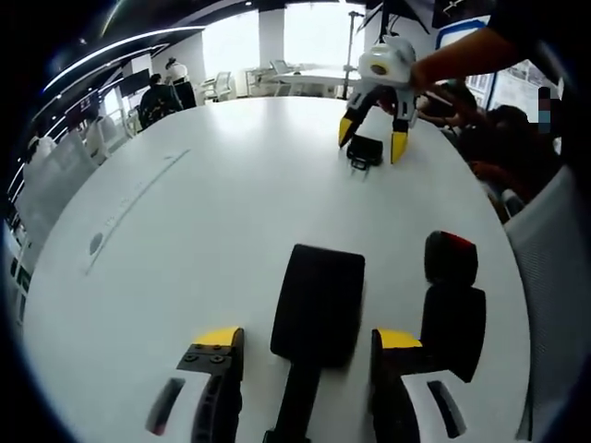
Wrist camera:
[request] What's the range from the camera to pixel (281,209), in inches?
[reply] 7.6 inches
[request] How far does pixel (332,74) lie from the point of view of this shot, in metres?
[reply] 1.577 metres
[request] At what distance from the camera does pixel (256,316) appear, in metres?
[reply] 0.128 metres
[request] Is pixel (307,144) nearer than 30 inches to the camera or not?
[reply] yes
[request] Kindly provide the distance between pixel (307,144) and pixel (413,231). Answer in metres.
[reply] 0.205 metres
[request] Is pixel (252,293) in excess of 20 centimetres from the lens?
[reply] no
